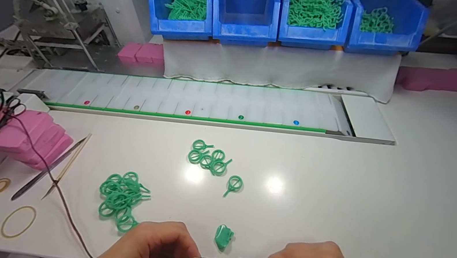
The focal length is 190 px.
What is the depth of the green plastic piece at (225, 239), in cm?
27.5
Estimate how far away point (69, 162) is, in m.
0.345
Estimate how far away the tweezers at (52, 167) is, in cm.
34.4
